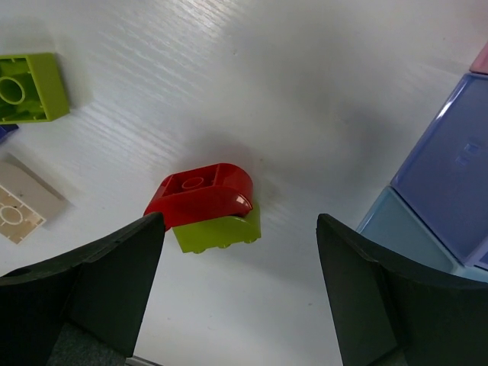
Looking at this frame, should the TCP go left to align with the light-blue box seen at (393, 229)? No.
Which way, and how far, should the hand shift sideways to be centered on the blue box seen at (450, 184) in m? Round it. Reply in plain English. Roughly 0.10 m right for the blue box seen at (450, 184).
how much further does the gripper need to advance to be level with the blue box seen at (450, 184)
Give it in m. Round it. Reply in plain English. I'd say 0.01 m.
